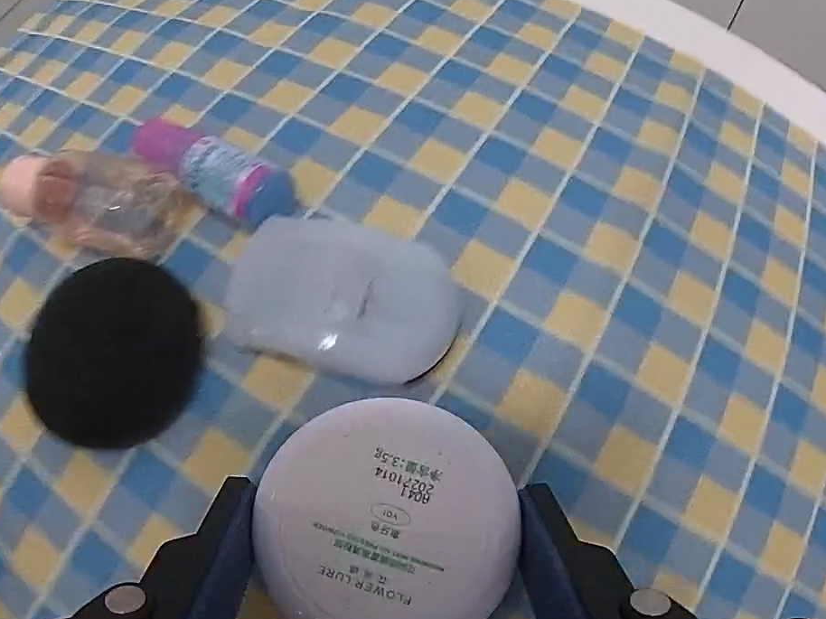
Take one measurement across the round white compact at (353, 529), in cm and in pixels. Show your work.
Physical span ~ 5.5 cm
Endpoints: (253, 529), (520, 529)
Apparent span = 520 - 253 = 267 px
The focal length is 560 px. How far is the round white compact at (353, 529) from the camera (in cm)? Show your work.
Depth = focal length * physical span / apparent span = 560 * 5.5 / 267 = 11.5 cm
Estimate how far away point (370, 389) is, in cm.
14.9
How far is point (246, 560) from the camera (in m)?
0.107
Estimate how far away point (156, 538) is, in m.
0.136
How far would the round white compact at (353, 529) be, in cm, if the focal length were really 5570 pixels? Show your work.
Depth = focal length * physical span / apparent span = 5570 * 5.5 / 267 = 114.7 cm
